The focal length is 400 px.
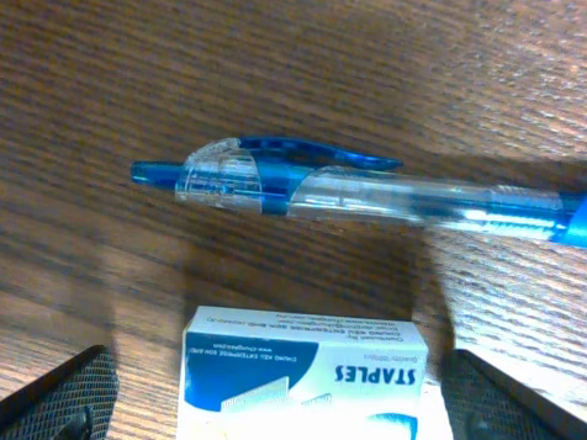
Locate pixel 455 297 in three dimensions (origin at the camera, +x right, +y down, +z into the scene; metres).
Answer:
(0.039, 0.019, 0.097)

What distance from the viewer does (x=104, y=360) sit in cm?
8.8

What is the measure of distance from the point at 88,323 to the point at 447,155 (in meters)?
0.095

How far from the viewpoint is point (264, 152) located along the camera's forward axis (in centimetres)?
8.4

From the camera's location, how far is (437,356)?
3.94 inches

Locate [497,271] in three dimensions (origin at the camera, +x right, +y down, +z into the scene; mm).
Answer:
(48, 12, 95)

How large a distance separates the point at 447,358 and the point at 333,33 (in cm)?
8.1

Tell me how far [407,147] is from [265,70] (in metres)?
0.035

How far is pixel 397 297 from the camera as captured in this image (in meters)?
0.097

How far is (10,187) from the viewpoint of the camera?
0.301 ft

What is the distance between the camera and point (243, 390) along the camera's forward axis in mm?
84

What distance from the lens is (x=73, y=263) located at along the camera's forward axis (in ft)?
0.313

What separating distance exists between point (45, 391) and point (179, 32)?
0.245 feet

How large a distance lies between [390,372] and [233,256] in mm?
43

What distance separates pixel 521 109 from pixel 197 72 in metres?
0.071

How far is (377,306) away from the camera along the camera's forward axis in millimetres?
97

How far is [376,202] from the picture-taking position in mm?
83

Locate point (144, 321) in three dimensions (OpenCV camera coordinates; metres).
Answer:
(-0.037, 0.025, 0.098)
